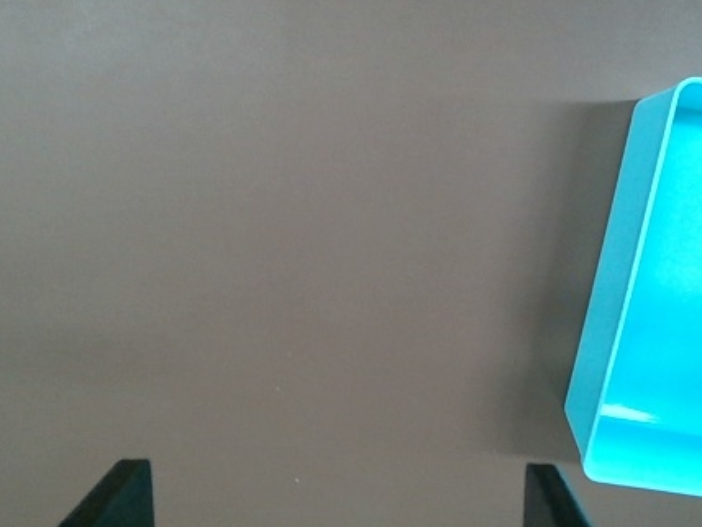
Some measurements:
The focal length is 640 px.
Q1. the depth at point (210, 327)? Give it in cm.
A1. Close to 60.1 centimeters.

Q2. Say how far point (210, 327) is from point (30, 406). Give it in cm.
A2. It's about 19.7 centimeters.

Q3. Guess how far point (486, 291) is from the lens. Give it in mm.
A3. About 577 millimeters.

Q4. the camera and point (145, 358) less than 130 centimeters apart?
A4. Yes

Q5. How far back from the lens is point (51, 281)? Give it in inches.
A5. Looks like 23.7 inches.

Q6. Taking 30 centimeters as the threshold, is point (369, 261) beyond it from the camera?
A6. Yes

